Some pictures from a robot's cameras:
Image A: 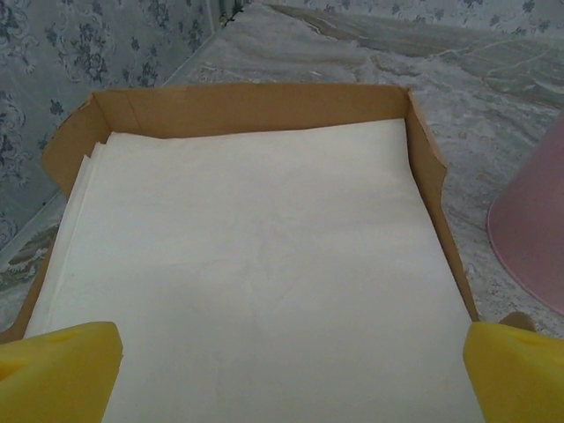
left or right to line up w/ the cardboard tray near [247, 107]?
Left
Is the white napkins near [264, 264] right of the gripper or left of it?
Left
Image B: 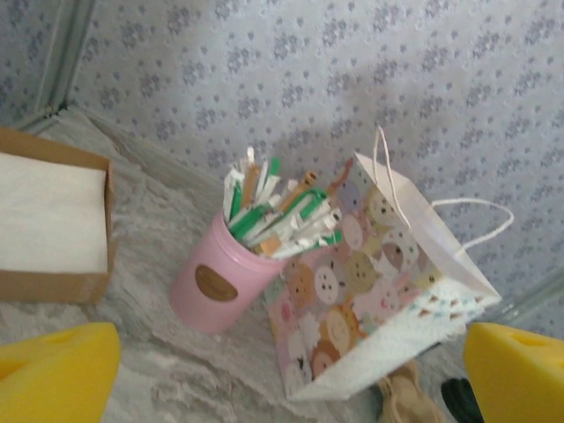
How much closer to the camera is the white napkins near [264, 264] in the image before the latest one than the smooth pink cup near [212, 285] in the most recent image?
0.221 metres
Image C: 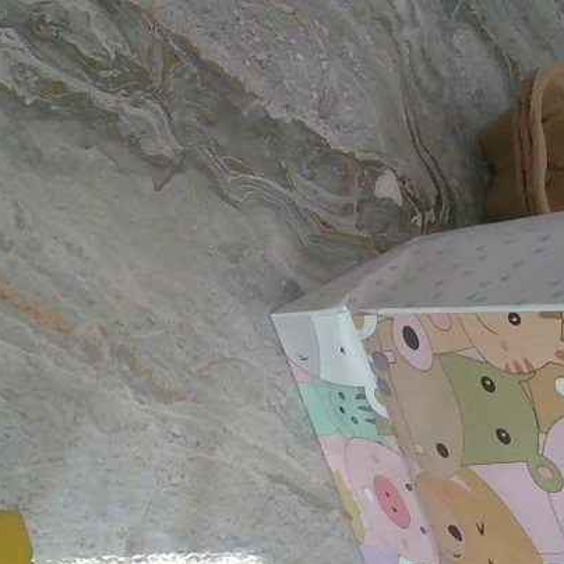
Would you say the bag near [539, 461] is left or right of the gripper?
Right
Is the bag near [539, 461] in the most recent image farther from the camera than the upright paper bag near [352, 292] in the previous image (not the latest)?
Nope
